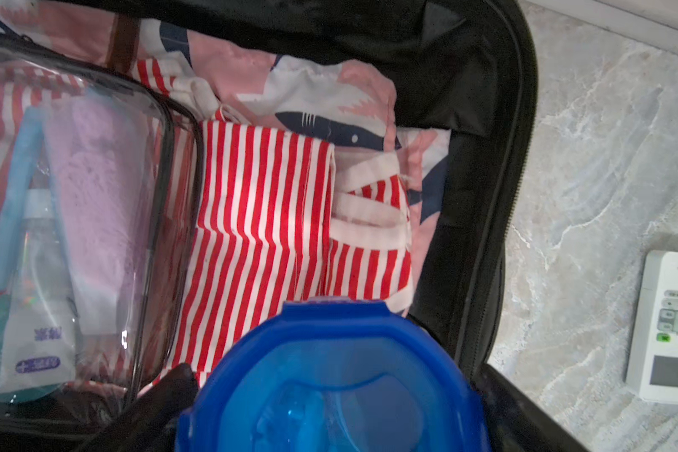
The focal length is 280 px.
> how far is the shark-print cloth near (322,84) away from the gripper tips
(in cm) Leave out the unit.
15.4
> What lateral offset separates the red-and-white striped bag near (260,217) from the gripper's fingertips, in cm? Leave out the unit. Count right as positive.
-3.8
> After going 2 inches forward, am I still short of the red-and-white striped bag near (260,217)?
Yes
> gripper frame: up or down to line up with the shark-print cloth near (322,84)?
up
